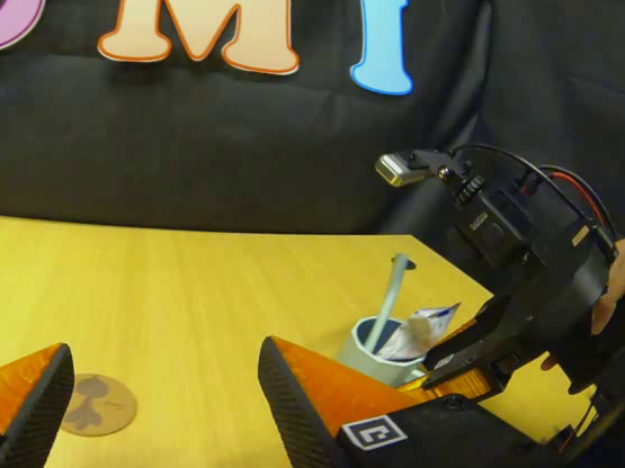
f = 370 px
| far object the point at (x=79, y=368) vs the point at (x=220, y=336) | the point at (x=220, y=336) |
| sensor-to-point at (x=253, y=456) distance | 26 cm |
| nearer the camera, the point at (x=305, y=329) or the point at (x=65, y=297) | the point at (x=65, y=297) |
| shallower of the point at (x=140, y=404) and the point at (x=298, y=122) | the point at (x=140, y=404) |
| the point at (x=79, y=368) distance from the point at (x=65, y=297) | 13 cm |
